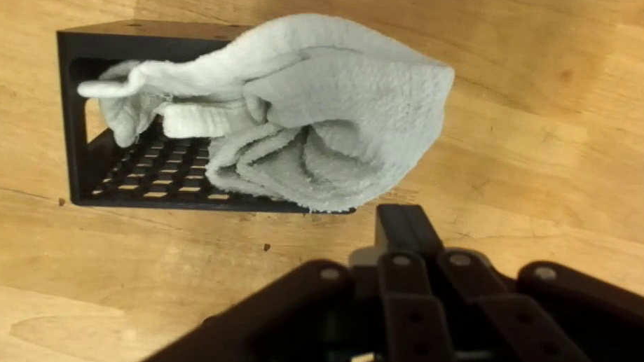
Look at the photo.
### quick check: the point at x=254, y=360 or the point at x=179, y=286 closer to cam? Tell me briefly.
the point at x=254, y=360

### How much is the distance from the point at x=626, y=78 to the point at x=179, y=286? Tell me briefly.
Approximately 0.368 m.

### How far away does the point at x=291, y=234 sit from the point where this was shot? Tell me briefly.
It's roughly 0.395 m from the lens.

